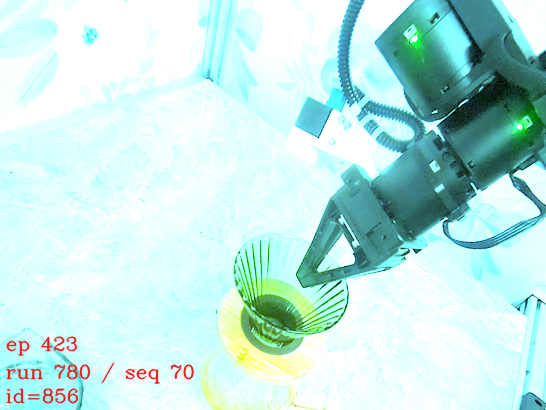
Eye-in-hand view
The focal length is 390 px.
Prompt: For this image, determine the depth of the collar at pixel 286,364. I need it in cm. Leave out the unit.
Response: 31.9

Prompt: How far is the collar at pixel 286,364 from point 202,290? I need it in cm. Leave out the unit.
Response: 18.0

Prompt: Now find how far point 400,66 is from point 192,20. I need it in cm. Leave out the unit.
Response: 61.7

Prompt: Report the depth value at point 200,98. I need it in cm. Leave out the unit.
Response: 75.2

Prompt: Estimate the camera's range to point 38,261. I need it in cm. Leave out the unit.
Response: 43.8

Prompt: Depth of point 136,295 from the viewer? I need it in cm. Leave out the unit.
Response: 44.0

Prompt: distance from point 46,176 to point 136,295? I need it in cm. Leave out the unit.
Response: 19.8

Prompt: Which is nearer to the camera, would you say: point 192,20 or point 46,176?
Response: point 46,176

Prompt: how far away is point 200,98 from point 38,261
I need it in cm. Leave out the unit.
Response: 40.9

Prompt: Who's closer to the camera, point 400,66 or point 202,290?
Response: point 400,66

